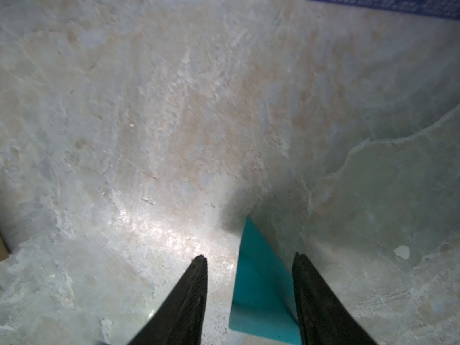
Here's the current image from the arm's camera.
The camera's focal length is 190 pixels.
What is the lateral distance, with direction, from the gripper tips to the teal block at pixel <263, 313>? Answer in a sentence.

It comes to 0.7 cm right.

Report the teal block at pixel <263, 313>'s offset above or below the gripper's aim line in the tool frame. Tell me briefly.

A correction of 0.3 cm down.

